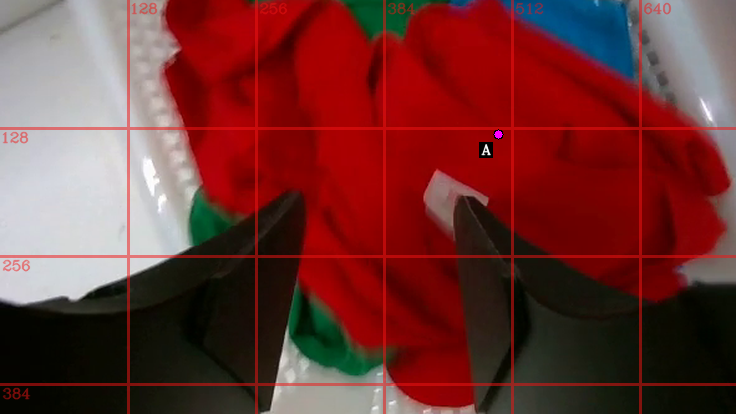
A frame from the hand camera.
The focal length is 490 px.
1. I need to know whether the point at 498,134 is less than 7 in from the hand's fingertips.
yes
